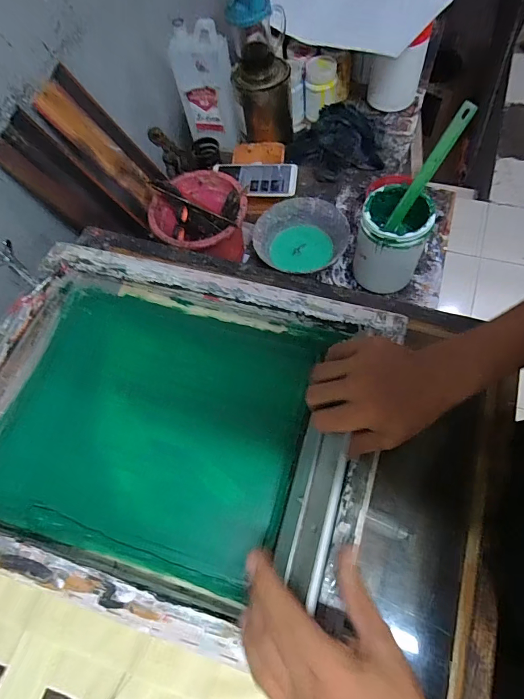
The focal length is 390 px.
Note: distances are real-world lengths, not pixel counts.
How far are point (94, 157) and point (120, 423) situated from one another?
1.428ft

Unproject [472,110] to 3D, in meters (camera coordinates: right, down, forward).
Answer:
(0.257, -0.291, 0.476)

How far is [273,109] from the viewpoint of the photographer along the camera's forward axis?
747mm

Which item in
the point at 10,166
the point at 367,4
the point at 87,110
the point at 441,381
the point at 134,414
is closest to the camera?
the point at 441,381

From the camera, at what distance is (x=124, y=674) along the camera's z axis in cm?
32.5

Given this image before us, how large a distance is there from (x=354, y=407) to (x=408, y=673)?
18.0cm

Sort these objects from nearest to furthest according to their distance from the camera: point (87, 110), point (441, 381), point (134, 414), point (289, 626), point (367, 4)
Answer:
1. point (289, 626)
2. point (441, 381)
3. point (134, 414)
4. point (87, 110)
5. point (367, 4)

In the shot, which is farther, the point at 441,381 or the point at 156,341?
the point at 156,341

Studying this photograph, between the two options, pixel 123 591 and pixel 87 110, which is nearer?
pixel 123 591

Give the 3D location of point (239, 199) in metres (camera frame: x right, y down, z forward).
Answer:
(-0.034, -0.231, 0.604)

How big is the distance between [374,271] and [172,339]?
0.331 m

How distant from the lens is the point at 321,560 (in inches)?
11.08

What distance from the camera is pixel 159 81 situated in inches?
31.49

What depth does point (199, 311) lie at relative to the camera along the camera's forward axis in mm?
489

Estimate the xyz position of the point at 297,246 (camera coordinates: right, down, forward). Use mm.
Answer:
(64, -181, 683)

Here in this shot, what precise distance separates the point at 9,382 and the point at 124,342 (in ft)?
0.450

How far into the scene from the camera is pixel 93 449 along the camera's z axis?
1.374ft

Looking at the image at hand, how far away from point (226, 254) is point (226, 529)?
418 millimetres

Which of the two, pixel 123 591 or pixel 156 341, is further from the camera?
pixel 156 341

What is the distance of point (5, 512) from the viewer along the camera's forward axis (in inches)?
15.57

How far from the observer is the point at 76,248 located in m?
0.498

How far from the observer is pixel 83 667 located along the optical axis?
0.331 meters

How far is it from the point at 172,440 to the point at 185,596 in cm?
14.9
